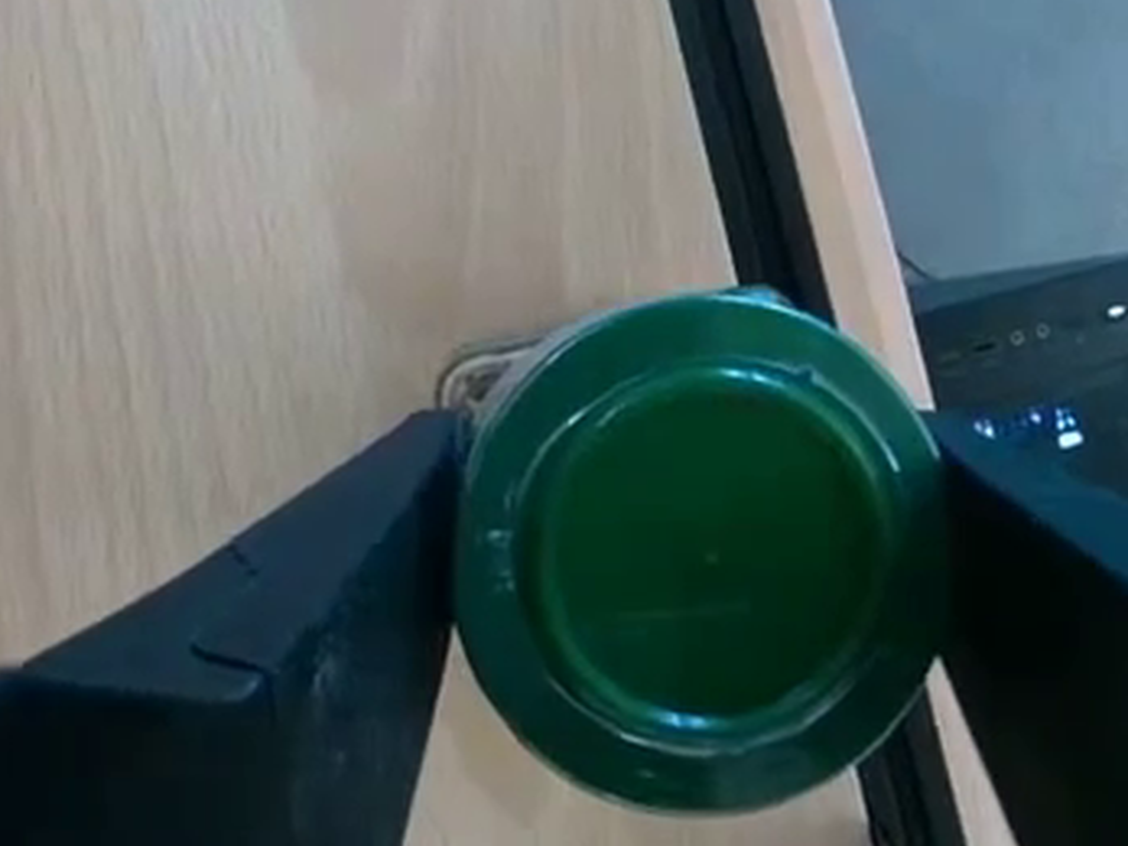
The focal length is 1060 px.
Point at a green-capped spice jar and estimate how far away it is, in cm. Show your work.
Position in the image: (703, 548)
Opposite edges: (456, 551), (944, 551)
Apparent size = 944 - 456 = 488 px
Physical size ≈ 4.1 cm
Distance from the camera = focal length × physical size / apparent size = 1060 × 4.1 / 488 = 8.9 cm
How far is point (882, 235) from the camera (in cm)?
23.5
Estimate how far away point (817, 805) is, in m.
0.191
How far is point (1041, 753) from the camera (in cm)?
7.9
